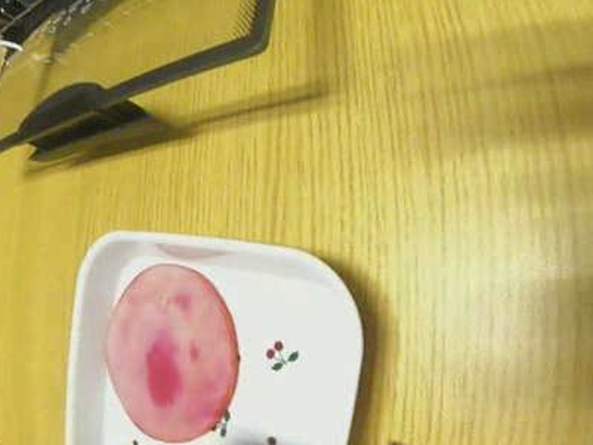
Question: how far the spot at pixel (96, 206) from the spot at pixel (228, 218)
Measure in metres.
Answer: 0.099 m.

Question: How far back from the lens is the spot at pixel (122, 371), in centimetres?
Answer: 21.0 cm.

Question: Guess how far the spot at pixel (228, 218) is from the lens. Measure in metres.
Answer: 0.196 m.

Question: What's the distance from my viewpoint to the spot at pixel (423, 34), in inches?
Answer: 6.3 in.

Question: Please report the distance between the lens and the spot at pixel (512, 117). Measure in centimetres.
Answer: 14.0 cm.

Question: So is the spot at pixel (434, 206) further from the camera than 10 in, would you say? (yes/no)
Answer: No.

